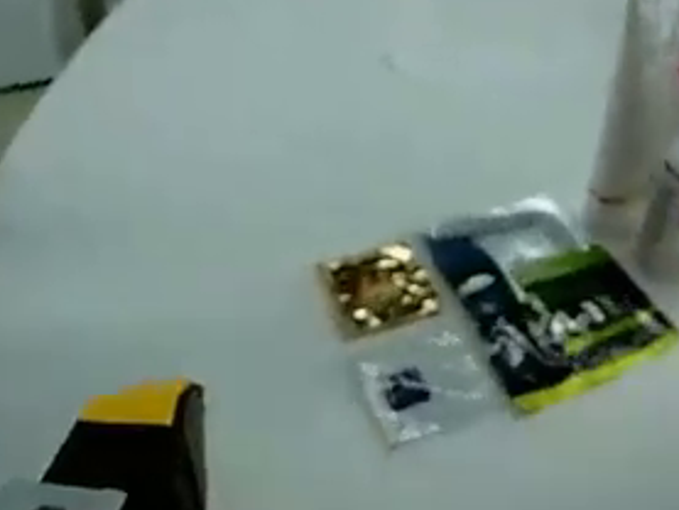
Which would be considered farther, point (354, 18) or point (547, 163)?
point (354, 18)

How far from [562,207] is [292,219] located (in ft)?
0.675

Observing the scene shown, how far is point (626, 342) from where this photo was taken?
274 millimetres

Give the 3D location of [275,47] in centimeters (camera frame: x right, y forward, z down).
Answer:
(-9.4, 63.8, -25.7)

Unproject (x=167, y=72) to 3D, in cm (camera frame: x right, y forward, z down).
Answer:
(-22.5, 59.7, -20.6)

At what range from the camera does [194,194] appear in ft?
1.363

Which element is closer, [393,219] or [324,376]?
[324,376]

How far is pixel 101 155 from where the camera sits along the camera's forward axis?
1.525ft

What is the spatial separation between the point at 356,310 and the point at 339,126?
0.222 m

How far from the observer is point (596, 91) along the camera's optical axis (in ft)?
1.704

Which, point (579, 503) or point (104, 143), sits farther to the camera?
point (104, 143)

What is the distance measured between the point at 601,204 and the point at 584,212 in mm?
22

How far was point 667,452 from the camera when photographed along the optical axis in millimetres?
221

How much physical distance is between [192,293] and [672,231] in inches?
12.44

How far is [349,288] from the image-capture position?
0.334 metres

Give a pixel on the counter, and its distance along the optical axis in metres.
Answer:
(216,187), 0.421 metres

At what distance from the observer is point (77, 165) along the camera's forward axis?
455 mm

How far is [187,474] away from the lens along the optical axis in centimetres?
9.4
